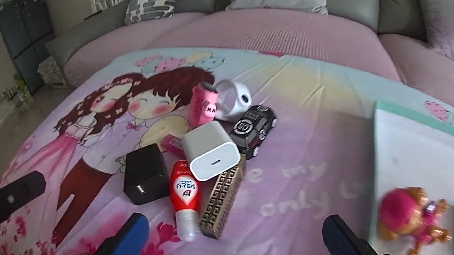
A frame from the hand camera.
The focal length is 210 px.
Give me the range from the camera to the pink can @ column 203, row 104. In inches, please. 8.7 in.
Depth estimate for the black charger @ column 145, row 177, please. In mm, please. 175 mm.
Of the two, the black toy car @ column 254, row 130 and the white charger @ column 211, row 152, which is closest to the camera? The white charger.
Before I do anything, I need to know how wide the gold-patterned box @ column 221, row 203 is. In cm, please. 1.9 cm.
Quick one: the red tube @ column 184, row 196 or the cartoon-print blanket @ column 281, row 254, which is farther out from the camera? The red tube.
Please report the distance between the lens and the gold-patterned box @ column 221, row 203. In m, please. 0.162 m.
